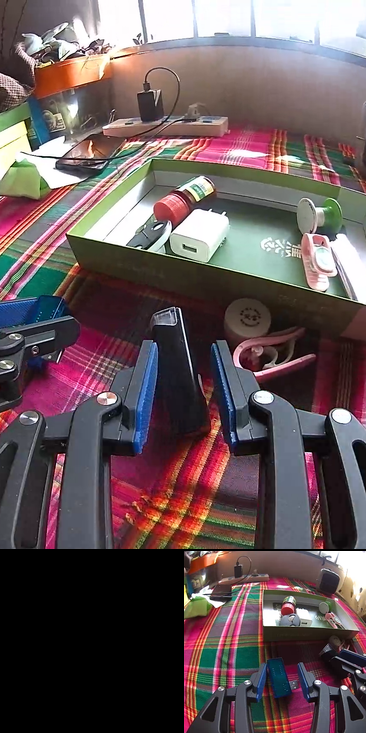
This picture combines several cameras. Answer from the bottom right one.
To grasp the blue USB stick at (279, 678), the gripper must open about 2 cm.
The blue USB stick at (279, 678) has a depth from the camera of 11 cm.
